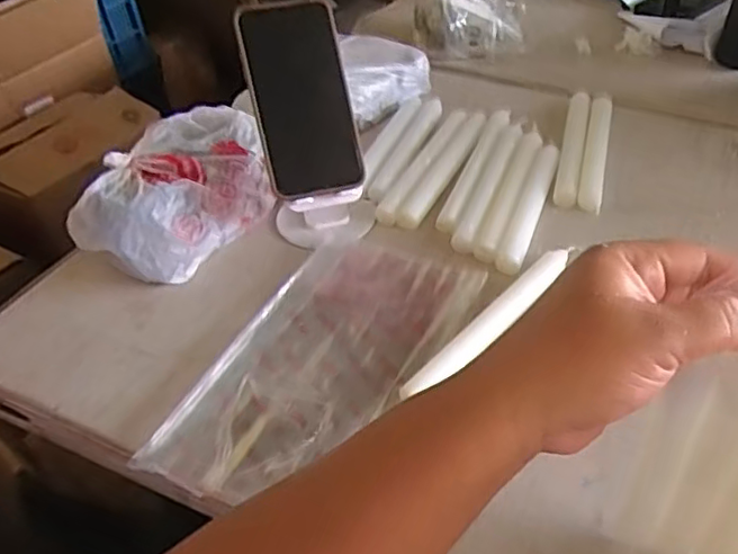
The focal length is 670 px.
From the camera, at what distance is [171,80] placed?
2291mm

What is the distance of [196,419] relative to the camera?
19.71 inches

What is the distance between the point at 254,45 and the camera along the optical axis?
58.4 centimetres

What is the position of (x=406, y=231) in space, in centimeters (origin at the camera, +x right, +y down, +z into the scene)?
(3.7, -4.3, 63.4)

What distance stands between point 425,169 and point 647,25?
47.8 cm

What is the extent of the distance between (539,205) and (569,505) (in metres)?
0.305

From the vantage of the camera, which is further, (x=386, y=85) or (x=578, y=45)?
(x=578, y=45)

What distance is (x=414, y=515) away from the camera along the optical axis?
0.802 ft

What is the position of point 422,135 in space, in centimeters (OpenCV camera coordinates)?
(6.0, -15.4, 73.2)

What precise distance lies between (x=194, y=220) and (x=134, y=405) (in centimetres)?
17.4

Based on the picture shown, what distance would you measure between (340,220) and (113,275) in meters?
0.209

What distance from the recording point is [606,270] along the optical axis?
0.243m

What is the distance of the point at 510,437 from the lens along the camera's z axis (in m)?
0.236

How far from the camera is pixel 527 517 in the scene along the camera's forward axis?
412 mm

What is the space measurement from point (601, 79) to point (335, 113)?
42.6 centimetres

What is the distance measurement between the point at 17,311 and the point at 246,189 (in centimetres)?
22.2

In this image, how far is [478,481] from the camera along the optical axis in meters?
0.244

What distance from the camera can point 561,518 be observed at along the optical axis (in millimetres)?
408

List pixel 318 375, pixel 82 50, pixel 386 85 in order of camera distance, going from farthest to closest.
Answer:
pixel 82 50, pixel 386 85, pixel 318 375

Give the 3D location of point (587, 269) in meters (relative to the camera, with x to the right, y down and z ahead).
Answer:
(0.084, -0.003, 0.248)

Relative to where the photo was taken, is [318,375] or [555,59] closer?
[318,375]

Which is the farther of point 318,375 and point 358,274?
point 358,274

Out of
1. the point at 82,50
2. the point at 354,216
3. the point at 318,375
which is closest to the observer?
the point at 318,375
